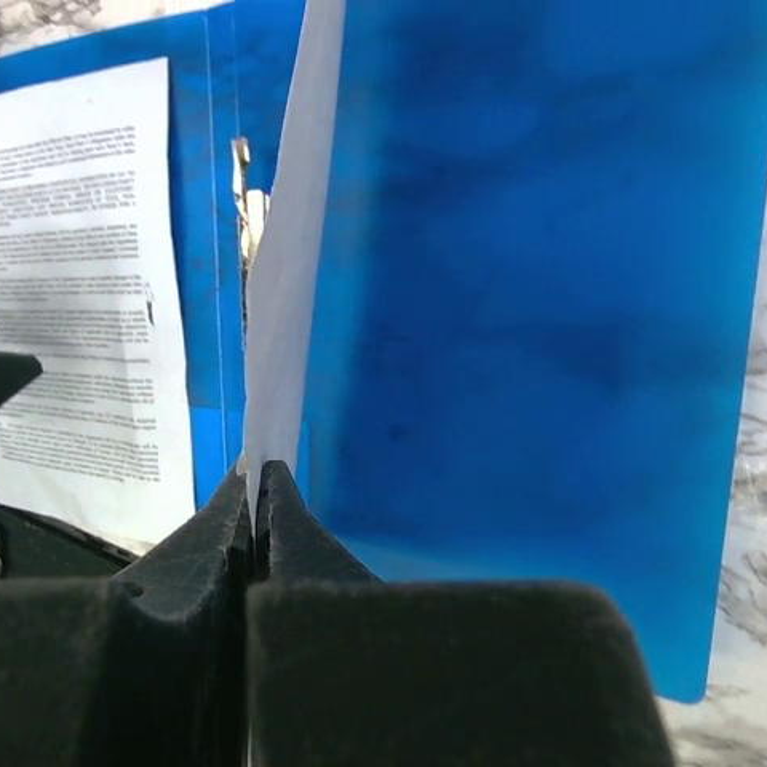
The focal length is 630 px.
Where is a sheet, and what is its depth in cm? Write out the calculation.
Location: (56, 166)
Endpoints: (53, 82), (81, 528)
Span in the image = sqrt((81 - 53)^2 + (528 - 82)^2) = 447 px
Actual span ≈ 30.5 cm
Distance from the camera = focal length * actual span / span in the image = 630 * 30.5 / 447 = 43.0 cm
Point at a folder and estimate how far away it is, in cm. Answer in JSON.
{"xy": [550, 166], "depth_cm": 26.8}
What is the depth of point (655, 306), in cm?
25.9
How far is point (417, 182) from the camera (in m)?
0.297
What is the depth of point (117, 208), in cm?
37.7
